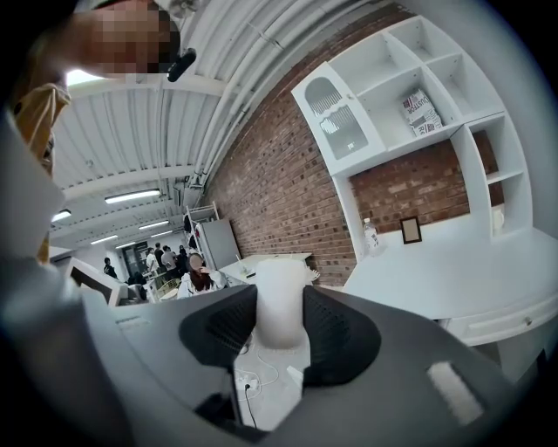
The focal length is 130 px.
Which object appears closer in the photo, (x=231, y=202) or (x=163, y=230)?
(x=231, y=202)

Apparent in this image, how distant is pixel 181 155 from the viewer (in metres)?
1.974

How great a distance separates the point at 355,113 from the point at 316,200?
691 mm

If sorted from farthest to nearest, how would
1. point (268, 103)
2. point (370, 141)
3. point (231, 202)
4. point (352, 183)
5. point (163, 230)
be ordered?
point (163, 230), point (231, 202), point (268, 103), point (352, 183), point (370, 141)

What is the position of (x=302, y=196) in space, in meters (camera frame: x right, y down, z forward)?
(0.195, -0.211, 1.154)

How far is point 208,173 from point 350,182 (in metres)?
2.425

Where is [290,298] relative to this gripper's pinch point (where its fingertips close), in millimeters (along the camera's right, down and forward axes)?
(14, 6, -15)

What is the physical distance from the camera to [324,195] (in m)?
1.001

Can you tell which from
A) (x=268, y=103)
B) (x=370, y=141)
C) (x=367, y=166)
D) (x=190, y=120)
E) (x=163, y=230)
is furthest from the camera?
(x=163, y=230)

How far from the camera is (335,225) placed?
3.270ft

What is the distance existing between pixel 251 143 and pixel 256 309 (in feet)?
5.779

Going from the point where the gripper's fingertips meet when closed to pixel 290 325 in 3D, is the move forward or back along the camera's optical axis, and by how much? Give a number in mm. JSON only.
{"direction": "back", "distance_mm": 23}

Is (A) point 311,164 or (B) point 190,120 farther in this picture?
(B) point 190,120

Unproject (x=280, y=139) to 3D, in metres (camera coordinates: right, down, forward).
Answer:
(-0.009, -0.795, 1.165)

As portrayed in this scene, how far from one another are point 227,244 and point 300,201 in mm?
1578

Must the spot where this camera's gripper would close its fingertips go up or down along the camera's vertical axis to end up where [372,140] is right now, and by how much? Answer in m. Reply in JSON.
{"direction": "up", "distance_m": 0.399}

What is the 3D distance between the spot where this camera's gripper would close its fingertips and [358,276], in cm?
59.0

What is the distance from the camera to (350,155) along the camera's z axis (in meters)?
0.538

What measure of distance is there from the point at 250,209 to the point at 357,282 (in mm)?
1575

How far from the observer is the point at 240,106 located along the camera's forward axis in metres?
1.147

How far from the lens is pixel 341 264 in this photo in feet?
3.371

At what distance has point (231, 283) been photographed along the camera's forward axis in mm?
1533

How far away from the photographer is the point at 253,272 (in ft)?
3.609

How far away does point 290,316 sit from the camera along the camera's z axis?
86 millimetres

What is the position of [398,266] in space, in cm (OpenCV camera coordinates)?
(51.6, 20.3, 44.4)

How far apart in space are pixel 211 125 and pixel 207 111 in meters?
0.421
